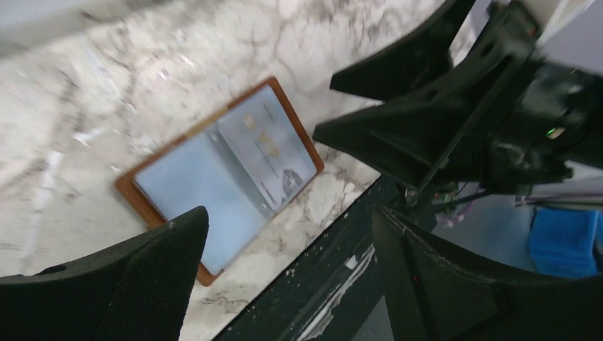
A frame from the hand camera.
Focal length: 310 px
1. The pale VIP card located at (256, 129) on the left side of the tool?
yes
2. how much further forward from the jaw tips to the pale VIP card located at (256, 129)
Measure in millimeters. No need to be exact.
113 millimeters
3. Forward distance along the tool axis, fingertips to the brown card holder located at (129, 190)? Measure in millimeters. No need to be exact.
41 millimeters
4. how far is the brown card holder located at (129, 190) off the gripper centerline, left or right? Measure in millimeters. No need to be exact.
left by 108 millimeters
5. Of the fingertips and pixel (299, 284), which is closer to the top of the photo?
the fingertips
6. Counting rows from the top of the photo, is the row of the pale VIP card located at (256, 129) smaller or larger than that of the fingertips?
smaller
